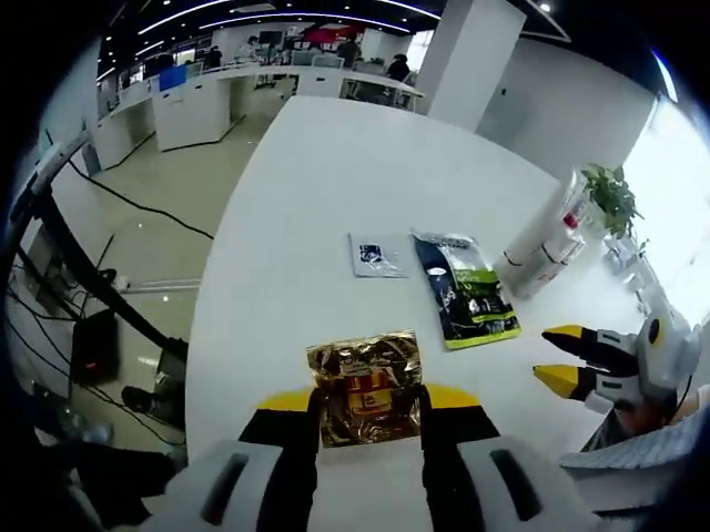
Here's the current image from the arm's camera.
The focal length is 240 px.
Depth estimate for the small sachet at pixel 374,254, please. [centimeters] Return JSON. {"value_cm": 25.8}
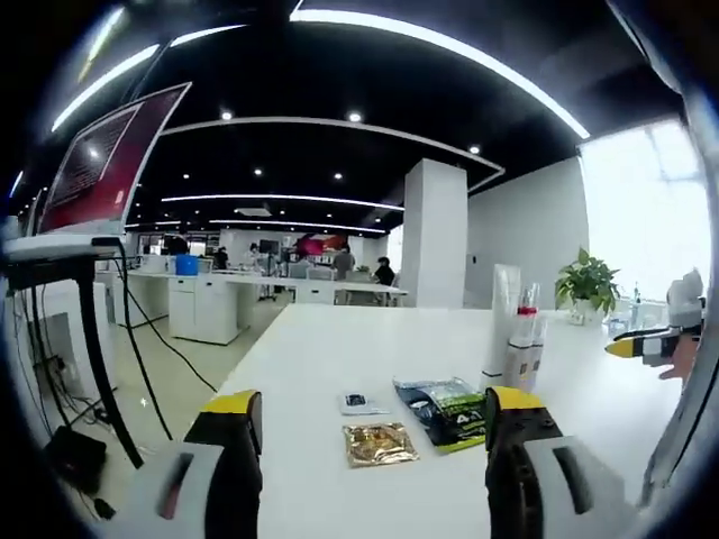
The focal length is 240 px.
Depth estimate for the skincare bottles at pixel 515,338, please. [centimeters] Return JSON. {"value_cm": 26.7}
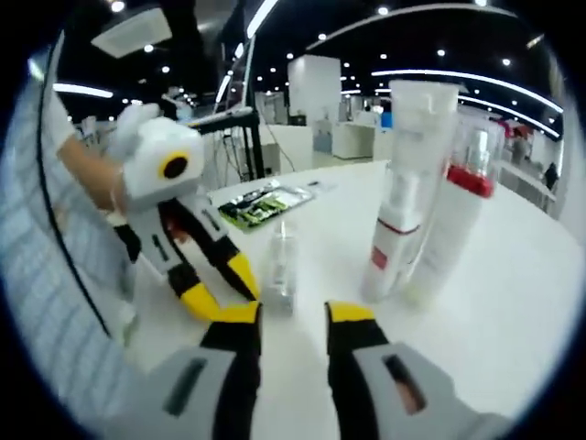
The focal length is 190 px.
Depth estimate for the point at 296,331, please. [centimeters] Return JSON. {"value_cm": 14.5}
